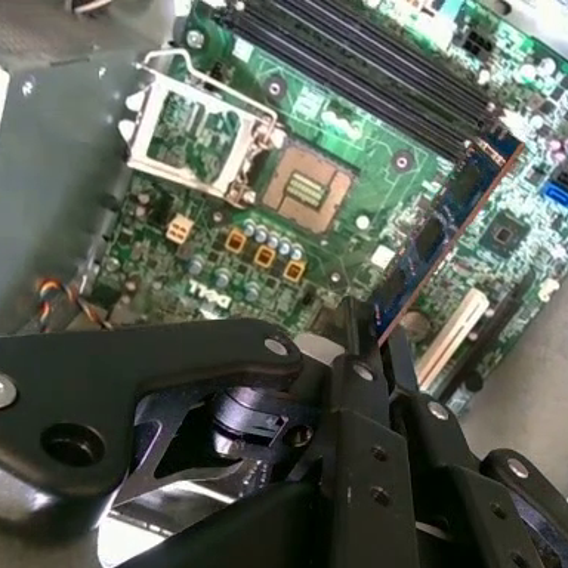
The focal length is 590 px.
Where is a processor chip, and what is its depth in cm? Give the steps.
Location: (306, 191)
Edges: (276, 171), (338, 205)
Size in pixels = √((338 - 276)² + (205 - 171)²) = 71 px
Physical size ≈ 3.8 cm
Distance = focal length × physical size / size in pixels = 590 × 3.8 / 71 = 31.6 cm
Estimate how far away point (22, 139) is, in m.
0.188
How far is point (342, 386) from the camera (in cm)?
11.6
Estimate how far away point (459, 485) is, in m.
0.094
